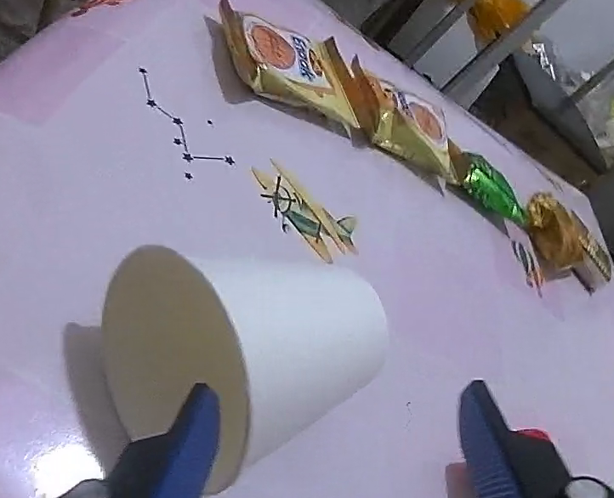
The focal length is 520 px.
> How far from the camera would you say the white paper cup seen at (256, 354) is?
About 127 mm.
